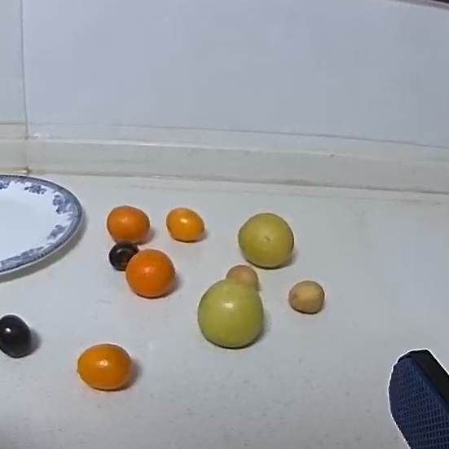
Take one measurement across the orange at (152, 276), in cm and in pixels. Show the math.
Real span ≈ 3.9 cm
Endpoints: (133, 256), (168, 292)
Span in the image = √((168 − 133)² + (292 − 256)²) = 50 px
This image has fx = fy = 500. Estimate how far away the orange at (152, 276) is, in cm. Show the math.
Distance = focal length × real span ÷ span in the image = 500 × 3.9 ÷ 50 = 39.0 cm
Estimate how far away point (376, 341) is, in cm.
35.0
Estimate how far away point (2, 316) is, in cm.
33.0
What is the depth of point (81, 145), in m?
0.601
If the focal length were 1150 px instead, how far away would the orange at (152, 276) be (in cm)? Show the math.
Distance = focal length × real span ÷ span in the image = 1150 × 3.9 ÷ 50 = 89.7 cm
